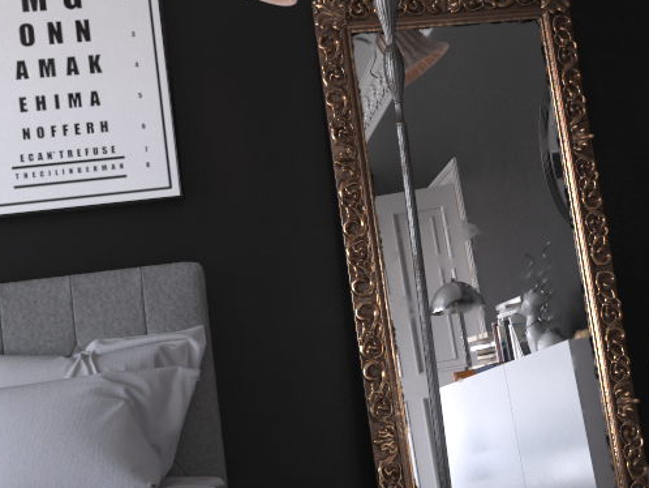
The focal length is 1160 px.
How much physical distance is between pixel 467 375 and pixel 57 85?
174 cm

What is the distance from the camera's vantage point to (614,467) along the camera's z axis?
13.5 ft

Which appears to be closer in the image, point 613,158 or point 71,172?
point 71,172

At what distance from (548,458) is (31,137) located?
2.11 meters

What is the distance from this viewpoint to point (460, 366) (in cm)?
409

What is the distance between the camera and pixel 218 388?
410cm

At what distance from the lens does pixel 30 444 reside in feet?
10.7

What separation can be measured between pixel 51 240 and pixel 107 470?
1.06 meters

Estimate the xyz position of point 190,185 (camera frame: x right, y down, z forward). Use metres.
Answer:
(-0.47, -0.21, 4.11)

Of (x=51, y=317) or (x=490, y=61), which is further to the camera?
(x=490, y=61)

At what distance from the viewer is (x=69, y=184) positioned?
400 cm

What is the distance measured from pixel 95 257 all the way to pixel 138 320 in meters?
0.31

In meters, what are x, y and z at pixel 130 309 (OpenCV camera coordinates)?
(-0.64, 0.22, 3.89)

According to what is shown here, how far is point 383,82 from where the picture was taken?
4.18m

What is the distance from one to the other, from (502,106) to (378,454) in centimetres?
134

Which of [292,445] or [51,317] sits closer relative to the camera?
[51,317]

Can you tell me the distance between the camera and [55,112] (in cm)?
400

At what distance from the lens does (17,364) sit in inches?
145

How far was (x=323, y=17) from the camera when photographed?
4.15m

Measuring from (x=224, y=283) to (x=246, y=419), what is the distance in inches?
19.0

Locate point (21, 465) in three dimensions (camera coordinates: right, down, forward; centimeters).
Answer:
(-82, 60, 321)
